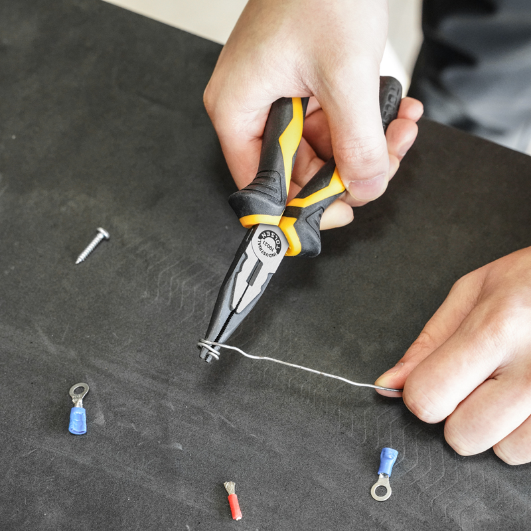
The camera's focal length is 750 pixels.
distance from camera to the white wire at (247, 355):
36.4 centimetres
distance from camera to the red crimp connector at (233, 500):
33.4 centimetres
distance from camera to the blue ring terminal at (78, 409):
34.8 centimetres
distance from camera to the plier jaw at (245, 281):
35.5 centimetres
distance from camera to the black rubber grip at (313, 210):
37.0 centimetres
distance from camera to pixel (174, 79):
46.7 centimetres
